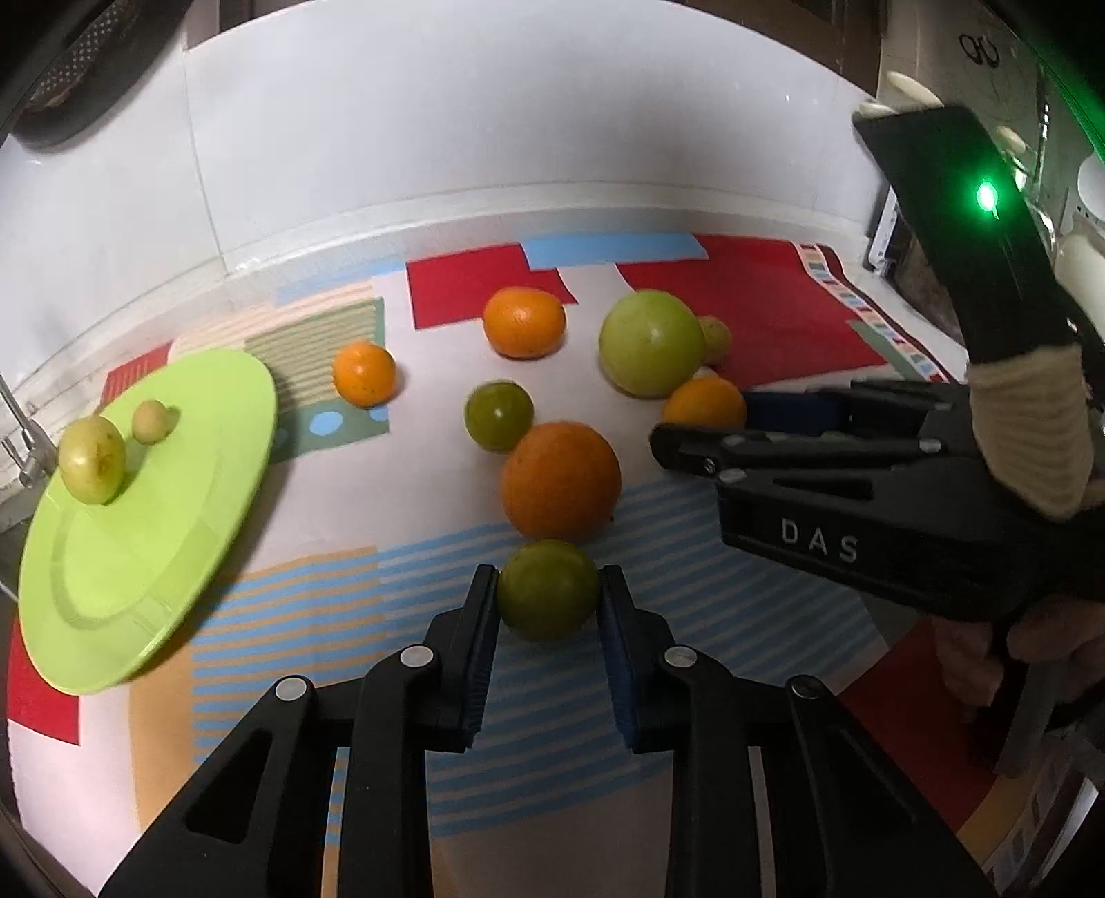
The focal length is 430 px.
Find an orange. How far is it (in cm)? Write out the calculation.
Location: (561, 475)
Opposite edges: (501, 478), (621, 484)
Apparent size = √((621 − 501)² + (484 − 478)²) = 120 px
Actual size ≈ 3.8 cm
Depth = focal length × actual size ÷ apparent size = 430 × 3.8 ÷ 120 = 13.6 cm
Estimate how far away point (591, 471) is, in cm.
12.8
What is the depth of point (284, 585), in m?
0.131
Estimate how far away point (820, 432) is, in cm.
14.6
